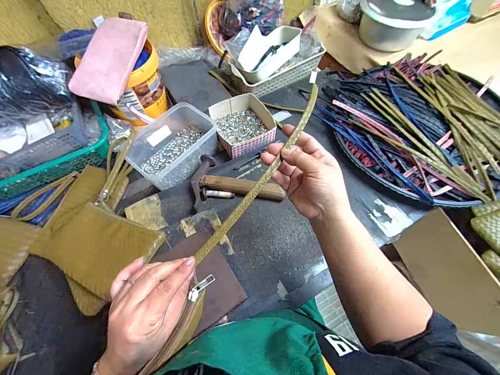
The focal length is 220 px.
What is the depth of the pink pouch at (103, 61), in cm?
48.2
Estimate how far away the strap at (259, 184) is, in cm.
27.9
